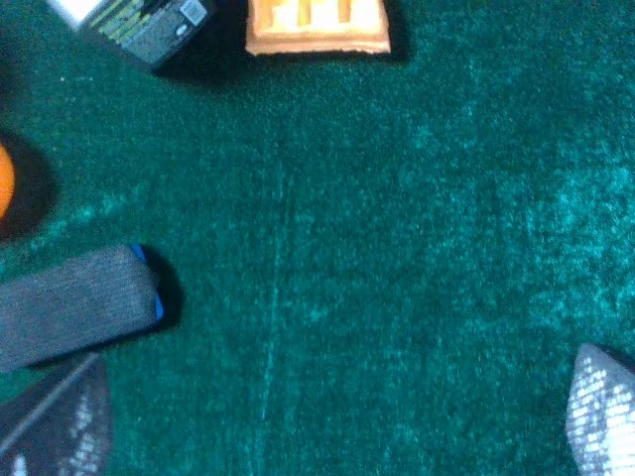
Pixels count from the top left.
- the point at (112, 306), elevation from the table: 3 cm
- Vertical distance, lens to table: 39 cm
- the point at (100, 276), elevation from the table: 3 cm
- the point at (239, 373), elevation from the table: 0 cm
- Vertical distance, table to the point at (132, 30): 6 cm
